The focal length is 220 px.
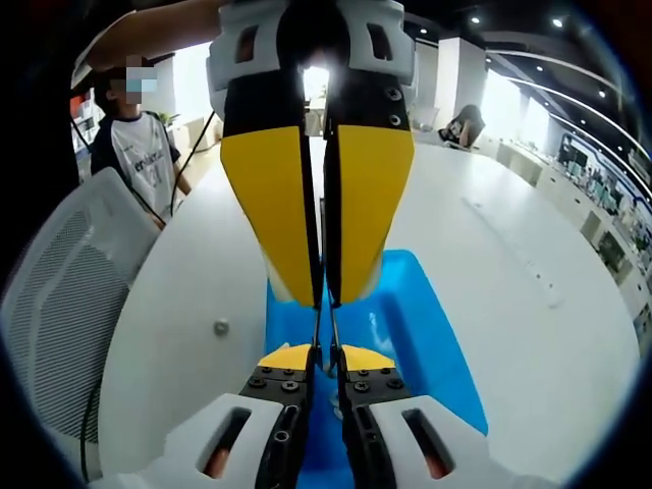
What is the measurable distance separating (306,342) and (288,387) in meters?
0.11

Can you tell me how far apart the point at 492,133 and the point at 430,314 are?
3505 mm

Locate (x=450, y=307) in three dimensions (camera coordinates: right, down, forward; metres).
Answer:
(0.126, 0.061, 0.193)

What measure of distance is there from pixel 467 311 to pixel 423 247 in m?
0.10

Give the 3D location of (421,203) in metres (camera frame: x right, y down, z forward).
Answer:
(0.162, -0.080, 0.349)

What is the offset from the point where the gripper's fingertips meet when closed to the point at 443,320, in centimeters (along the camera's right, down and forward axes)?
(7.4, -1.3, 0.1)

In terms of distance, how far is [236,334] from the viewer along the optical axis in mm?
168

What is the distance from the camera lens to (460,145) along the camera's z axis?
1.54m

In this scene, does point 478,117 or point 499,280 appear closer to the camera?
point 499,280

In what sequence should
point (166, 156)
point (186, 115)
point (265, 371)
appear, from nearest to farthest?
point (265, 371) → point (166, 156) → point (186, 115)

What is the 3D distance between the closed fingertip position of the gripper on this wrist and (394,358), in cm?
6.4

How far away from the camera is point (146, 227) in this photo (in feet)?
0.83

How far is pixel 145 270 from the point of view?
214 millimetres

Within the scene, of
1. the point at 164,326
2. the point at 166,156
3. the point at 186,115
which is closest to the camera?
the point at 164,326

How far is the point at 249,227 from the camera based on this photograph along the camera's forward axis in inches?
11.25

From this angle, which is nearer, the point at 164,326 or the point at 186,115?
the point at 164,326

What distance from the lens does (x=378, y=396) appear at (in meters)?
0.06

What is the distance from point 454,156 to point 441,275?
65.8 centimetres

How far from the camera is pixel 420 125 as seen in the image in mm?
2584

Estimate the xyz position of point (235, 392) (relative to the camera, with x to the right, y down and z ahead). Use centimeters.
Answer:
(-7.3, 11.2, 12.8)

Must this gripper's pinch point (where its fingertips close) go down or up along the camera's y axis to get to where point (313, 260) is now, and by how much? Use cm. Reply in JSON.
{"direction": "up", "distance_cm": 5.9}

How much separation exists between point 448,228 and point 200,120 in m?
3.84

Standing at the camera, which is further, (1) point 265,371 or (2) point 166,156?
(2) point 166,156

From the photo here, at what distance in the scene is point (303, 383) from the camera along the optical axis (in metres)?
0.07

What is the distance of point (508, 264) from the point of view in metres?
0.24

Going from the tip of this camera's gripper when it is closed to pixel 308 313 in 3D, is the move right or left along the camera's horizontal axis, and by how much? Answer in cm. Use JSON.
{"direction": "left", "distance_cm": 2.3}

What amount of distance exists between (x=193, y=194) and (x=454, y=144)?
2054mm
